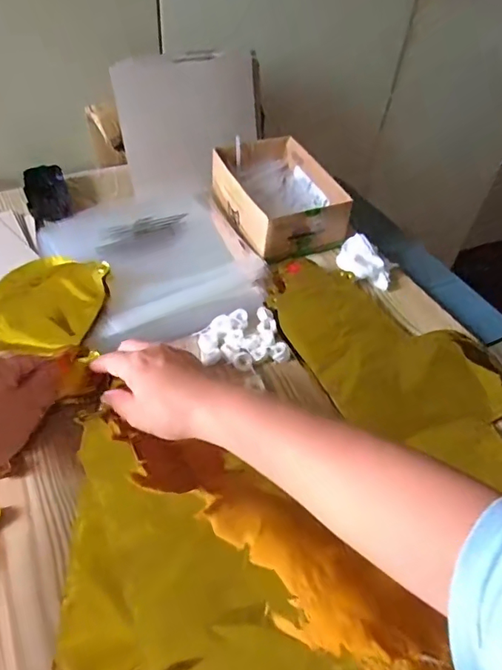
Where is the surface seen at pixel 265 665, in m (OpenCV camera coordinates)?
(0.010, 0.230, 0.332)

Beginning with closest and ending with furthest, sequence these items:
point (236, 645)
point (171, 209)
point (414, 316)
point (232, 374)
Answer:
point (236, 645) → point (232, 374) → point (414, 316) → point (171, 209)

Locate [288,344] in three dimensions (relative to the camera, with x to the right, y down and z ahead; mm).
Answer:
(40, 10, 514)

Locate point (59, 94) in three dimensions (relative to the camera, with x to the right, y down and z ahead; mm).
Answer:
(-272, -341, 678)

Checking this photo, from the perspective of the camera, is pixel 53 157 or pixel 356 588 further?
pixel 53 157

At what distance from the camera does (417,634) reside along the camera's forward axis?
34.2 centimetres

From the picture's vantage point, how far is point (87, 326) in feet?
1.618

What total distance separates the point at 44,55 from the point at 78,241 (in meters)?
0.275

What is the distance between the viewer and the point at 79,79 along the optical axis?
687 millimetres

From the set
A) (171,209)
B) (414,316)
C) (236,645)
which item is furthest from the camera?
(171,209)

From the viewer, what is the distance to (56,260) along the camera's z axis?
1.815 feet

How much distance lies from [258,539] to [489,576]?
186 mm

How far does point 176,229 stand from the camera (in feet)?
2.022

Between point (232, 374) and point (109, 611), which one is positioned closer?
point (109, 611)

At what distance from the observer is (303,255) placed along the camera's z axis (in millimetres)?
620

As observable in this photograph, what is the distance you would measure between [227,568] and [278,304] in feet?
0.932

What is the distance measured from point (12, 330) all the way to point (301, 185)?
430 mm

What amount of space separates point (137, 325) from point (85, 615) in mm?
266

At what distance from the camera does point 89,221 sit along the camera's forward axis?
0.645 meters

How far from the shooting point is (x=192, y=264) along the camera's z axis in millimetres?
585

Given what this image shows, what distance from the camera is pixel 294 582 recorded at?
14.38 inches

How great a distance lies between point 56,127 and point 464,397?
0.656 meters

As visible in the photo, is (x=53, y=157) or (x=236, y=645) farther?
(x=53, y=157)
